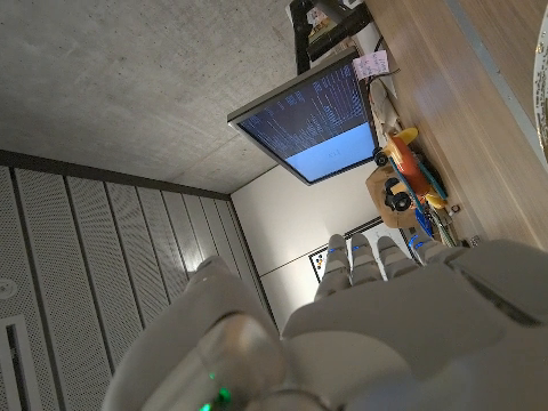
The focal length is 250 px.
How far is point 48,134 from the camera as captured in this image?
133.6cm

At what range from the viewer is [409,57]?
17.24 inches

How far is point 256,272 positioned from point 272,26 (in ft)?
6.293

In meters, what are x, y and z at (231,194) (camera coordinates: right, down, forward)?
(-0.428, -0.097, 2.739)

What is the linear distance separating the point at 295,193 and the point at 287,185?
11.2 centimetres

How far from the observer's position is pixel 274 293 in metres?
2.471

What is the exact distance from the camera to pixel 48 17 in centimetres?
93.5

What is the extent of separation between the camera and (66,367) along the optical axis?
1.135 meters

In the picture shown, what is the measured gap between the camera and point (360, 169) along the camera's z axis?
2.165 meters

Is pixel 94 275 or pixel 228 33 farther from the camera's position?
pixel 94 275

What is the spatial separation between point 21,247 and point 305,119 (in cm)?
130.0

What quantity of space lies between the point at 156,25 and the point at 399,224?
5.478 feet

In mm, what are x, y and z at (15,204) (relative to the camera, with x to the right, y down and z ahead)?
(-1115, 4, 1273)

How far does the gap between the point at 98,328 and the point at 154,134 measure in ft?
3.165

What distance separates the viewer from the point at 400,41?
446 mm

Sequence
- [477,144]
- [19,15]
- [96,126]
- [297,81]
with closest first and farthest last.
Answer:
1. [477,144]
2. [297,81]
3. [19,15]
4. [96,126]

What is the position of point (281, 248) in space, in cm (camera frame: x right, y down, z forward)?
(8.4, 38.6, 244.6)

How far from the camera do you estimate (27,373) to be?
1047mm

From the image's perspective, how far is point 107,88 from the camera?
1.224 meters

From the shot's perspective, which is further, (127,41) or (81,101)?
(81,101)

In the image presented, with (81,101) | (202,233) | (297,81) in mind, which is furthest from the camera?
(202,233)

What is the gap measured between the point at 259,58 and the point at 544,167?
1.347 metres

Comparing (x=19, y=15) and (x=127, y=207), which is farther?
(x=127, y=207)
